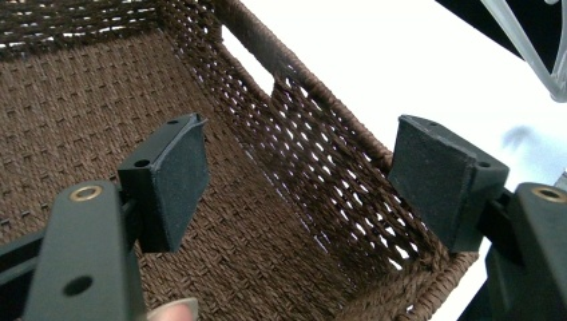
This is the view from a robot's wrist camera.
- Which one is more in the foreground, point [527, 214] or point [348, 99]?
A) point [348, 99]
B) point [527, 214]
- B
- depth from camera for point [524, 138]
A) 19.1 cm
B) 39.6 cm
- B
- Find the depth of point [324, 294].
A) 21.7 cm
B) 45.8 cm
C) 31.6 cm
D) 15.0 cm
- A
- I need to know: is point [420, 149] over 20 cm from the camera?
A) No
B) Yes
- A
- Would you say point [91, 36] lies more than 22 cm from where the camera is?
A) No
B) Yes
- B
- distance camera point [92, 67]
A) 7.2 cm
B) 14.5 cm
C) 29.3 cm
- C
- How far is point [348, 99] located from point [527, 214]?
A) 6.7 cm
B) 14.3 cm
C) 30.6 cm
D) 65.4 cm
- C
